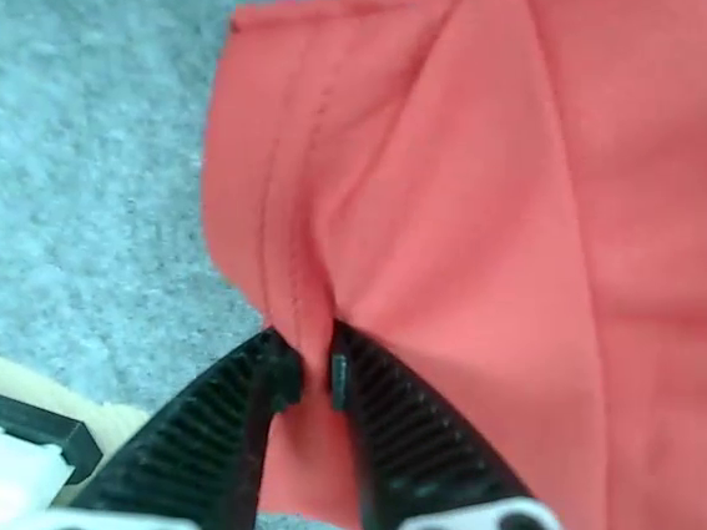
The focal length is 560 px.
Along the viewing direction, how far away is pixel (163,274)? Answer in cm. 11.3 centimetres
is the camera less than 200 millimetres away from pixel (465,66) yes
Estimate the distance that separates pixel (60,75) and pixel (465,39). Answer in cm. 6.5 centimetres
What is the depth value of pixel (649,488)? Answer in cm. 11.8 centimetres
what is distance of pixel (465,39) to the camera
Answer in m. 0.082 metres
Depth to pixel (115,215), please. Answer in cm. 10.7 centimetres
